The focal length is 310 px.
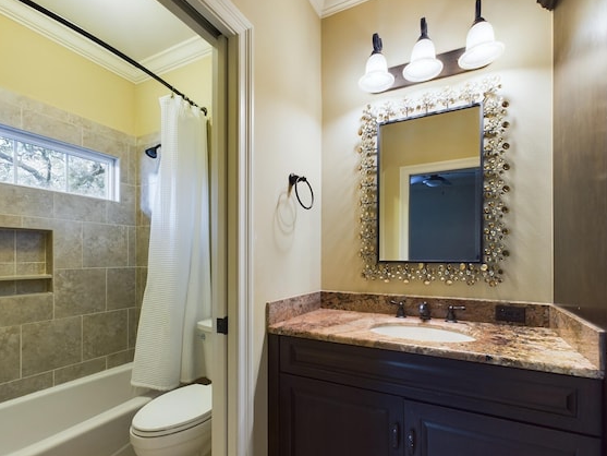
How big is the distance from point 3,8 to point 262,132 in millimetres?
1876

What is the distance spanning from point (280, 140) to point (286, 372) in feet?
3.44

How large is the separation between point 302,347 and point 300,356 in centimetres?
4

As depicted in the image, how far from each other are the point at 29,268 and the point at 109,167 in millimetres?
901

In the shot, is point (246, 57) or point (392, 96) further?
point (392, 96)

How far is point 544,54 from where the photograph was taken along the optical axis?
4.55 ft

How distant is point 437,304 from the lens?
59.9 inches

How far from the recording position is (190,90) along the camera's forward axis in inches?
93.9

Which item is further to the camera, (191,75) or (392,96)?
(191,75)

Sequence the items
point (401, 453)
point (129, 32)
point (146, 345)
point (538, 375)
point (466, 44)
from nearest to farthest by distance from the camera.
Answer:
point (538, 375), point (401, 453), point (466, 44), point (146, 345), point (129, 32)

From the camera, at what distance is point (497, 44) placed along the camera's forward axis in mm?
1386

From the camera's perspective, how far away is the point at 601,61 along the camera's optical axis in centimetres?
89

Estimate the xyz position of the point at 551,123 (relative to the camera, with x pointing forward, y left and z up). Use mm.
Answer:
(1353, -1073, 447)

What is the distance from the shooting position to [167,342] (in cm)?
185

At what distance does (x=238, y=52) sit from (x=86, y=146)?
1.64 m

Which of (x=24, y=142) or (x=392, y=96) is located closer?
(x=392, y=96)

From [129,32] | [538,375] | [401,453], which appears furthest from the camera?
[129,32]

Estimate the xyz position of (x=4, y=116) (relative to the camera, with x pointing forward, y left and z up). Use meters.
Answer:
(1.90, 1.74, 0.65)

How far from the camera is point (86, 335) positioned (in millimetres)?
2214

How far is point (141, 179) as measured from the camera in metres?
2.57

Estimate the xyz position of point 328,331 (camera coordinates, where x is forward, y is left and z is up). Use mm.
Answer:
(1281, -105, -426)

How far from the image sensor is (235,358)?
121cm

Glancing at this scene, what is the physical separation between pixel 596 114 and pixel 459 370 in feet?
2.87
